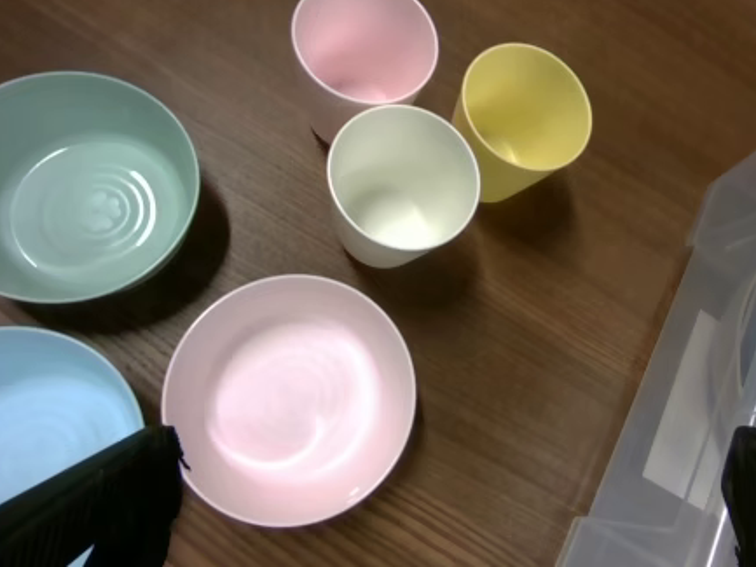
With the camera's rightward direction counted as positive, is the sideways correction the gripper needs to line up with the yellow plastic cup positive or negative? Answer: positive
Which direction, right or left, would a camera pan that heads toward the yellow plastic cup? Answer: right
